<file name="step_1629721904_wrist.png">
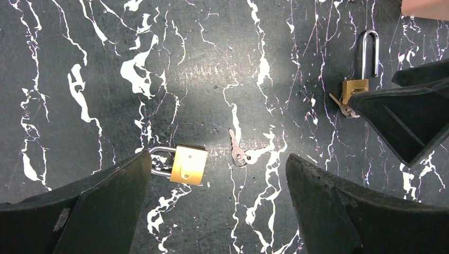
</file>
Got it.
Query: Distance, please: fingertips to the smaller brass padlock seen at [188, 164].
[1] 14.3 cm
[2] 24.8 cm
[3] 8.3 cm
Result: [3]
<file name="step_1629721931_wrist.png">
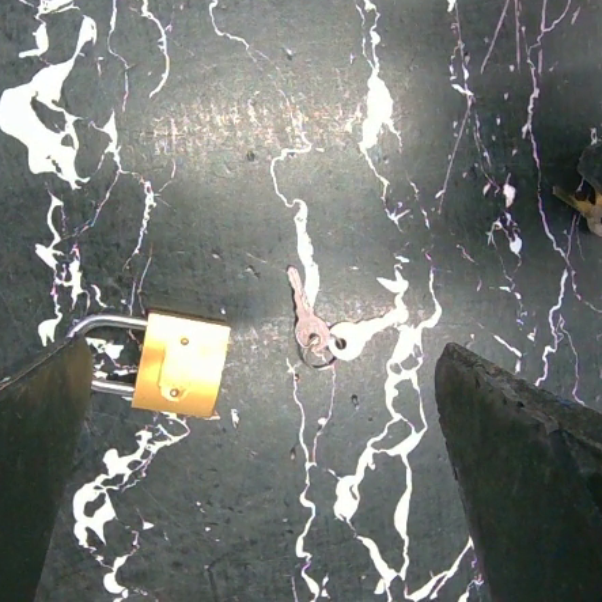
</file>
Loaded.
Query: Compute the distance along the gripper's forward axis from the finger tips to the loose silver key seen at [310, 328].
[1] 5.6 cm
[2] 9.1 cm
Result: [1]
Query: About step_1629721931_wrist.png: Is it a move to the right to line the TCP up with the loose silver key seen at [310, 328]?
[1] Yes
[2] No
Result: [1]
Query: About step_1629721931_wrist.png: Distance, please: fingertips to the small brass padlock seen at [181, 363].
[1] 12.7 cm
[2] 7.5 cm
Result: [2]
